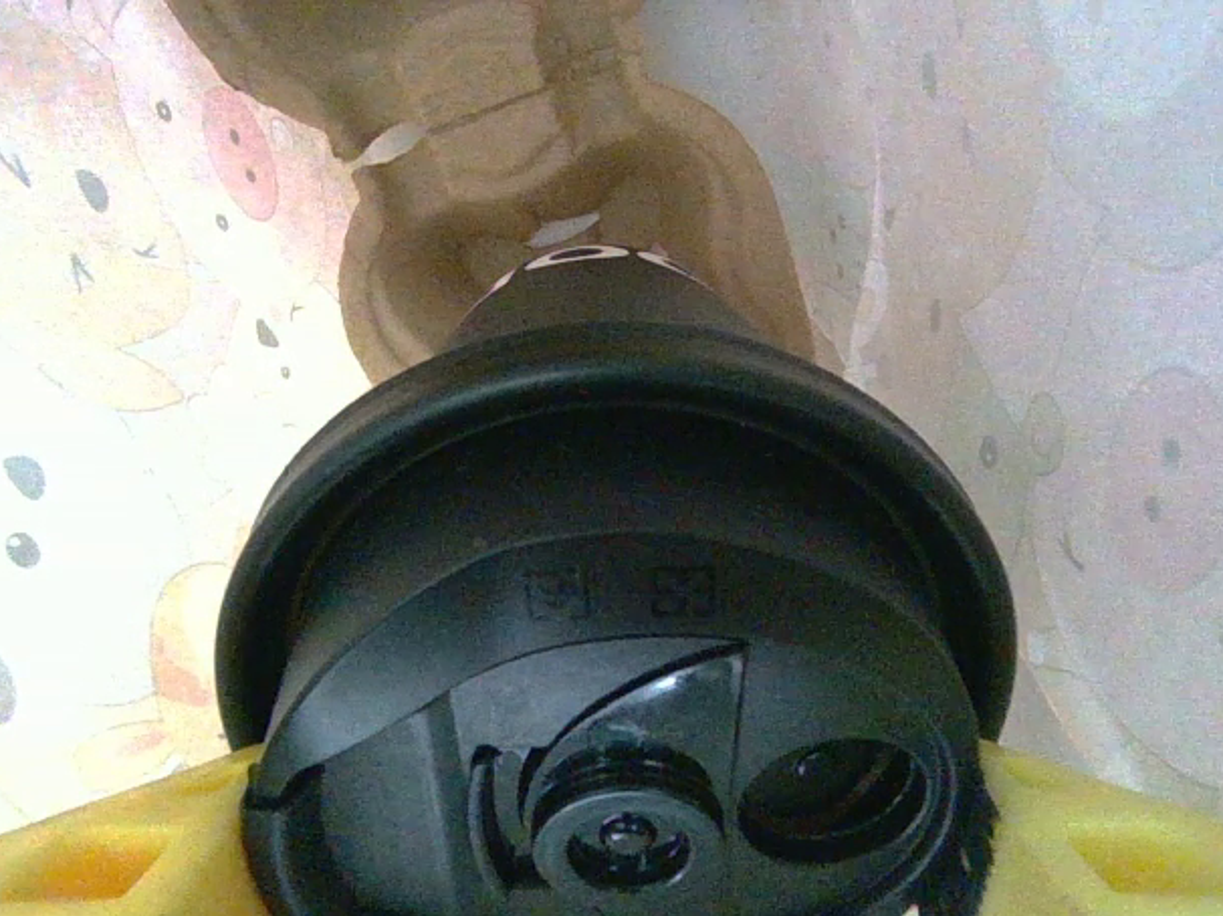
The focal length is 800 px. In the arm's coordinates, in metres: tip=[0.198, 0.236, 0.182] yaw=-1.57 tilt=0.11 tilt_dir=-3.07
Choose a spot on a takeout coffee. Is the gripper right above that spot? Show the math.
Takeout coffee: at (622, 687)
Going straight down, the gripper lands at: (614, 785)
Offset right in the image ≈ 0.000 m
Offset up in the image ≈ 0.028 m
Image right, in the arm's axes = (cos(yaw), sin(yaw)) = (cos(-1.57), sin(-1.57)) = (0.001, -1.000)
Image up, in the arm's axes = (-sin(yaw), cos(yaw)) = (1.000, 0.001)
Move = offset right * image right + offset up * image up = 0.000 * (0.001, -1.000) + 0.028 * (1.000, 0.001) = (0.028, 0.000) m
New position = tip + move = (0.198, 0.236) + (0.028, 0.000) = (0.226, 0.236) m
Length of the move = sqrt(0.028^2 + 0.000^2) = 0.028 m
Lined up (within 0.02 m)? 0.028 >= 0.02, so no
